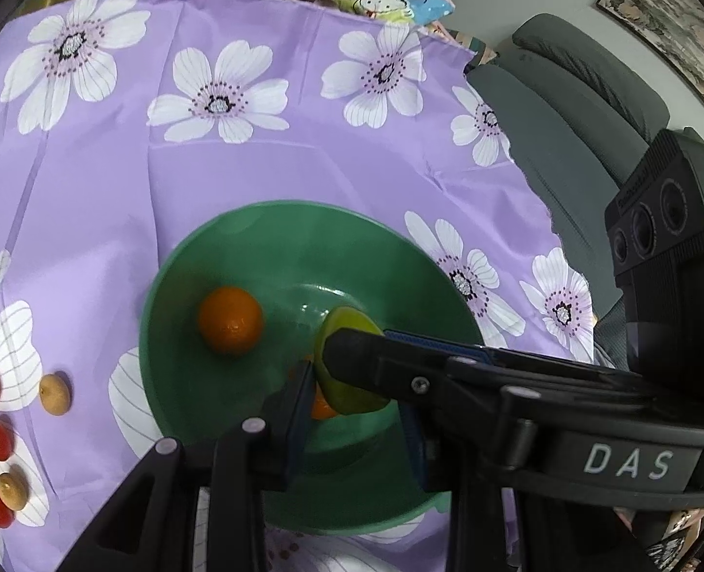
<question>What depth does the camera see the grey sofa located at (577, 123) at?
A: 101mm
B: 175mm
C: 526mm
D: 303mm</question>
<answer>C: 526mm</answer>
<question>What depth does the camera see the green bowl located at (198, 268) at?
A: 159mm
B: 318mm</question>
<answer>A: 159mm</answer>
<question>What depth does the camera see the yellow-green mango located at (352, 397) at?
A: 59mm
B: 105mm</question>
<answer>B: 105mm</answer>
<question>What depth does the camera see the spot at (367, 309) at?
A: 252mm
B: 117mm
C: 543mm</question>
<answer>A: 252mm</answer>
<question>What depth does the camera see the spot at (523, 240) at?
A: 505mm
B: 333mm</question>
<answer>A: 505mm</answer>
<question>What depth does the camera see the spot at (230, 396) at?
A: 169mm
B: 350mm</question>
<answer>A: 169mm</answer>
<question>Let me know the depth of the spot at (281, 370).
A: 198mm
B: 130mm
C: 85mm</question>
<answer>A: 198mm</answer>
